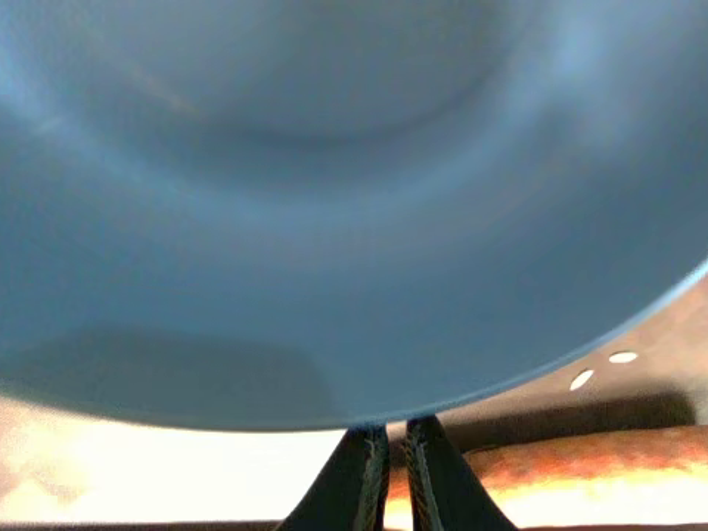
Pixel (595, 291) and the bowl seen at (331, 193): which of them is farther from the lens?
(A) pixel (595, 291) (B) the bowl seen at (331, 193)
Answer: (B)
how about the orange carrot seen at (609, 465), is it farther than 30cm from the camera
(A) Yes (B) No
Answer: (B)
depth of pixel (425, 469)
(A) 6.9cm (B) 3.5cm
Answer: (A)
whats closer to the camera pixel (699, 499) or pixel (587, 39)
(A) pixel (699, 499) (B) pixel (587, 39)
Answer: (B)
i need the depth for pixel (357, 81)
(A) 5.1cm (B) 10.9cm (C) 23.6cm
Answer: (B)
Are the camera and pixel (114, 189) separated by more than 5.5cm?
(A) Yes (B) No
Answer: (A)
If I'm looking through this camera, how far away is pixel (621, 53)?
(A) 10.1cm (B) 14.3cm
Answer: (A)
